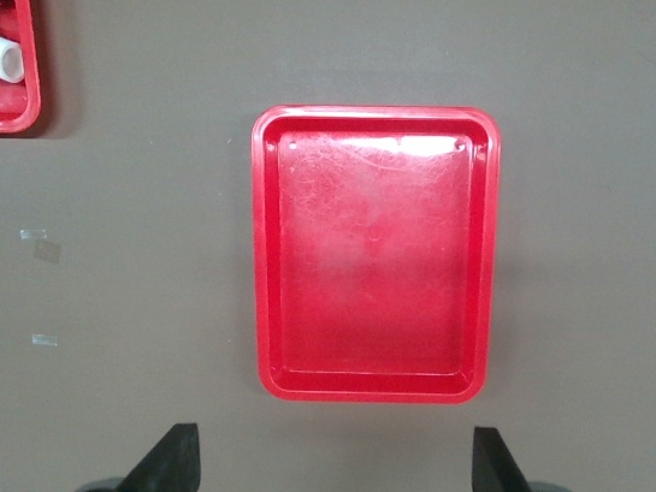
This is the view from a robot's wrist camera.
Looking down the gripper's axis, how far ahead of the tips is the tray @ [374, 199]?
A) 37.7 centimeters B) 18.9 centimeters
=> A
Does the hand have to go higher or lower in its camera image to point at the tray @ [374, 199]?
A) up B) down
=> A
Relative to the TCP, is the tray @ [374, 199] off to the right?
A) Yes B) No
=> A
